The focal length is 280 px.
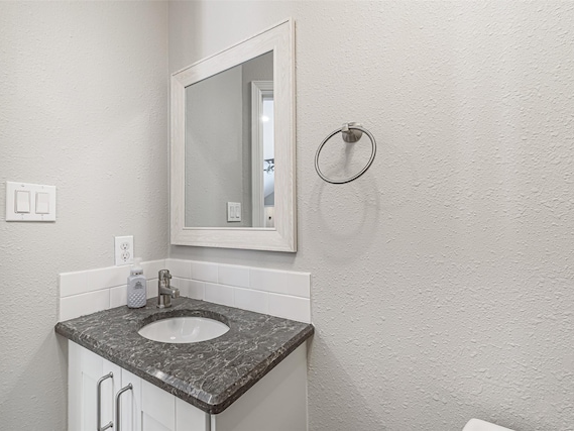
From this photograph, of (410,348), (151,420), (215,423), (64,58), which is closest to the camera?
(215,423)

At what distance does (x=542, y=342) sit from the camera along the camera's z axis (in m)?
0.65

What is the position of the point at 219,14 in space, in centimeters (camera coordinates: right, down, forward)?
(-28, -83, 115)

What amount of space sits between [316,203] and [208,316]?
599 millimetres

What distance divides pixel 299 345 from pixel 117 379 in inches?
20.3

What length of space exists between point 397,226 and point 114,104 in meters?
1.15

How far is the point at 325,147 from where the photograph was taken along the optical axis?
912mm

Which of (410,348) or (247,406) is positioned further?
(410,348)

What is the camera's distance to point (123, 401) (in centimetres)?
73

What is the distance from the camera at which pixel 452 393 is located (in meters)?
0.74

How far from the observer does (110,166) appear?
109cm

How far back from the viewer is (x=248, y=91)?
3.54 ft

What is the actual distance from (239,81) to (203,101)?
0.71 feet

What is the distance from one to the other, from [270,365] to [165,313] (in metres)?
0.55

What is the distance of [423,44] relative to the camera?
30.8 inches

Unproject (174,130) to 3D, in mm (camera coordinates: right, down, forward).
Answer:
(-527, -392, 1279)

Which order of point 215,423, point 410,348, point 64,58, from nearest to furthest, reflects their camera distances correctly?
point 215,423 < point 410,348 < point 64,58

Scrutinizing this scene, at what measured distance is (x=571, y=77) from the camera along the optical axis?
64 centimetres

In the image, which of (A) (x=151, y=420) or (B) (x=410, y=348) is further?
(B) (x=410, y=348)

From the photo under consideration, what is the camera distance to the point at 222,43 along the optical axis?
1147 millimetres

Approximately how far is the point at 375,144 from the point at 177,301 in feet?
3.29

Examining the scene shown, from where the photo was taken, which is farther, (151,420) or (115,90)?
(115,90)

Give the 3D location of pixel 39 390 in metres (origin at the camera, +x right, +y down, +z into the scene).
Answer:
(-0.82, 0.58, 0.89)
